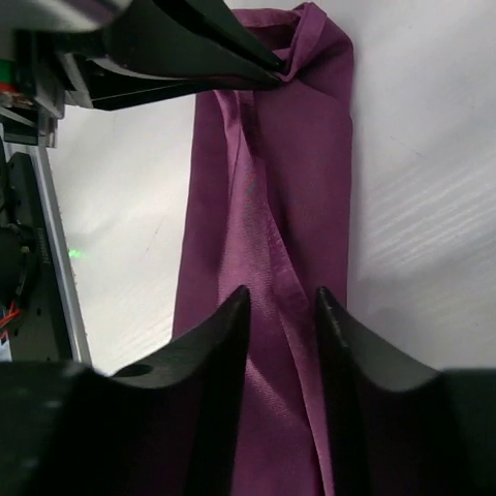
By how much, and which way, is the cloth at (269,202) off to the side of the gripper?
Left by 0.6 cm
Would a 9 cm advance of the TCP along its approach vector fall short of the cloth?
No
